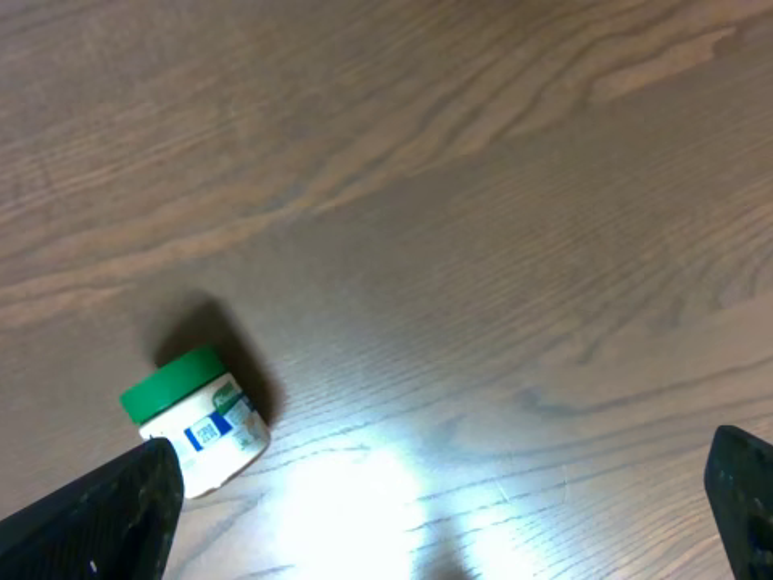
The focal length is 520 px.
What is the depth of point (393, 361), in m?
0.395
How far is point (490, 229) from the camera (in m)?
0.391
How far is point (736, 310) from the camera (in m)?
0.402
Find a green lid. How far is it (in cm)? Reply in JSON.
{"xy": [150, 397], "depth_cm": 32.5}
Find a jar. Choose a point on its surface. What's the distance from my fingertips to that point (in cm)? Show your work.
Where the fingertips would meet: at (432, 480), depth ≈ 9.5 cm
Jar: at (189, 408), depth ≈ 32.2 cm
Ahead = object depth − fingertip depth = 32.2 − 9.5 = 22.7 cm
Right of the fingertips ≈ -15.1 cm
Down from the fingertips ≈ 4.0 cm
Straight-line distance = √(ahead² + right² + down²) = √(22.7² + (-15.1)² + 4.0²) = 27.6 cm
